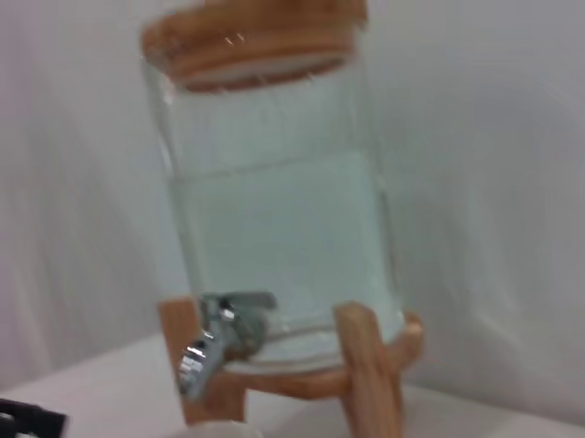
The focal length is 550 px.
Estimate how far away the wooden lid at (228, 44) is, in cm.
32.5
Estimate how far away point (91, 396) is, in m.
0.684
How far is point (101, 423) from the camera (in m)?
0.606
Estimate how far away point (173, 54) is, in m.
0.316
